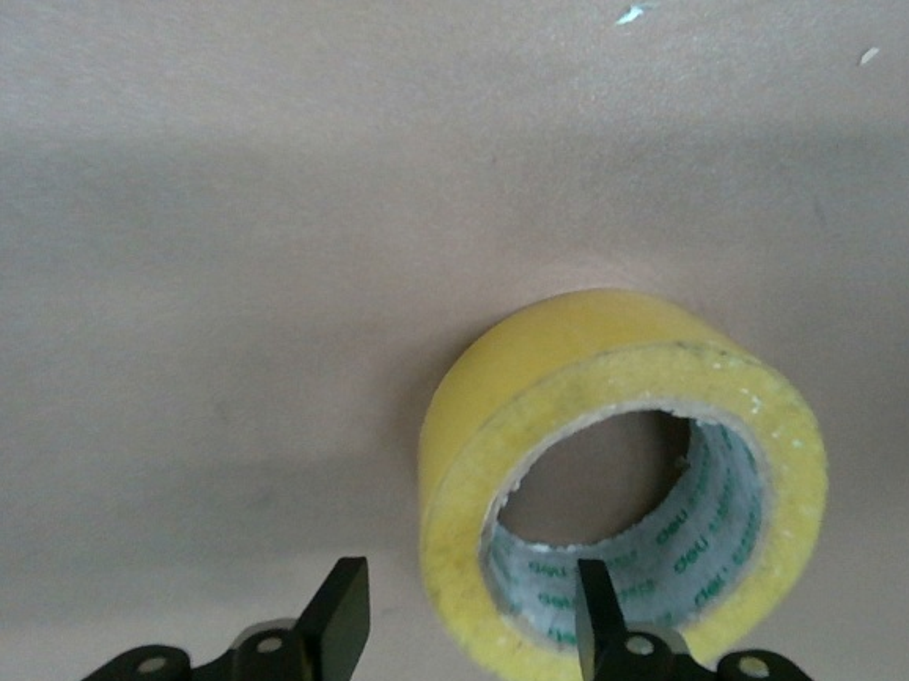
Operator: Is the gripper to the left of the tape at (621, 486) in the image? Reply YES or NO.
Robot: YES
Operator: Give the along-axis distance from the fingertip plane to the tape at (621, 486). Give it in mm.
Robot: 47 millimetres
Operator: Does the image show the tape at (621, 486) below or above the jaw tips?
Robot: above
